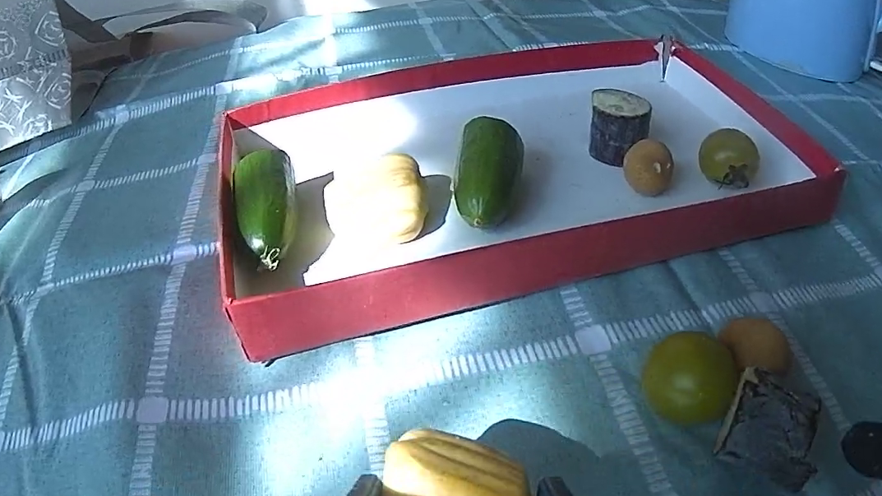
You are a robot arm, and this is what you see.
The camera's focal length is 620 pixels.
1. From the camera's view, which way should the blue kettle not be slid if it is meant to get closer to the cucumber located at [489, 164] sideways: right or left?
right
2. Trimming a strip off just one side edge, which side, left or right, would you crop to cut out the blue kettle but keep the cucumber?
right
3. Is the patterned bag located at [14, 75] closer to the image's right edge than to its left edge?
no
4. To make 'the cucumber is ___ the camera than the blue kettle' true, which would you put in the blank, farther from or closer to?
closer to
